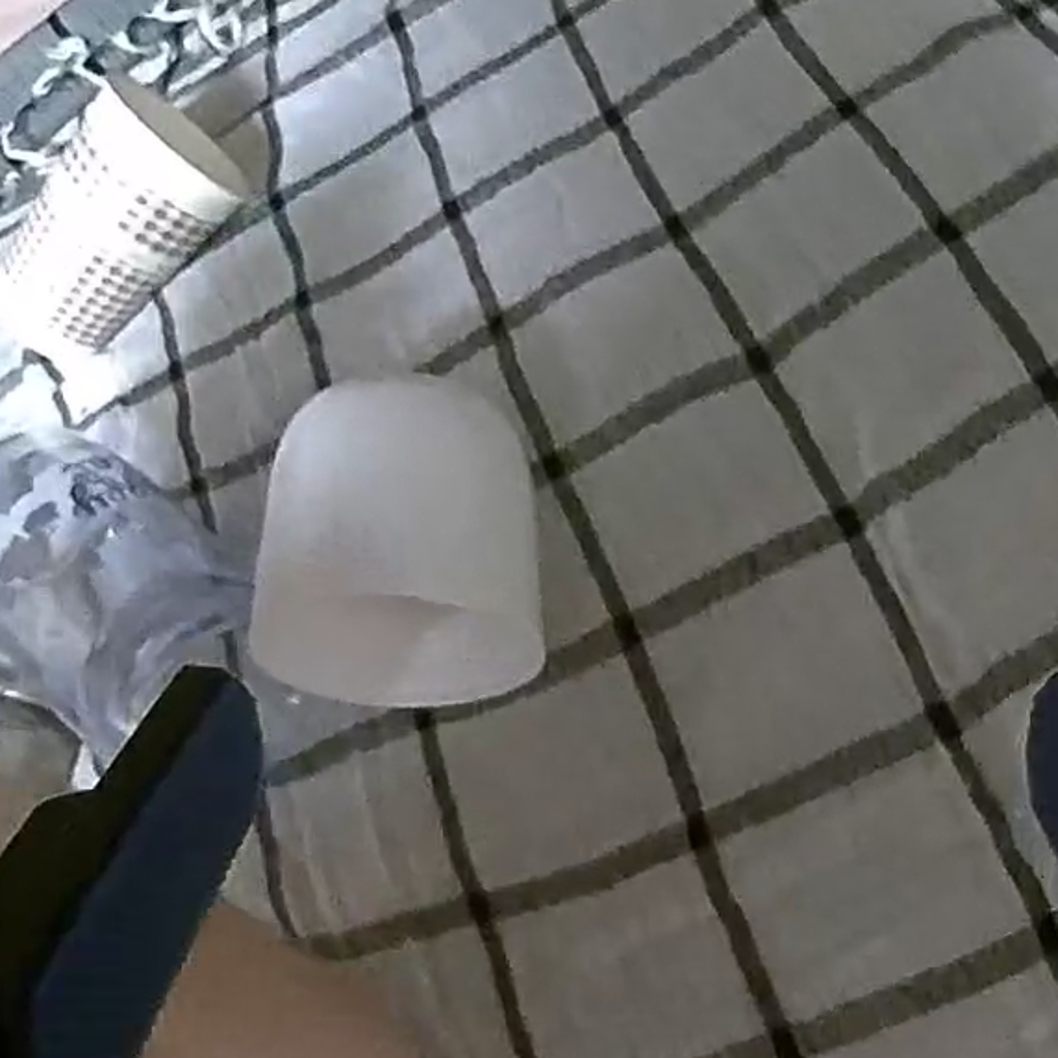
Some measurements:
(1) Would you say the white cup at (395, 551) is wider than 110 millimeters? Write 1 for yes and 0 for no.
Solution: 0
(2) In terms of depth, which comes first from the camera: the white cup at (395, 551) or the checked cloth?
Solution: The white cup
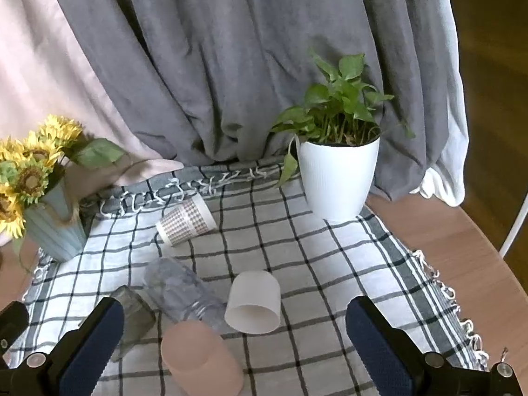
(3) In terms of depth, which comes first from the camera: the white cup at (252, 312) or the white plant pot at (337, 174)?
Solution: The white cup
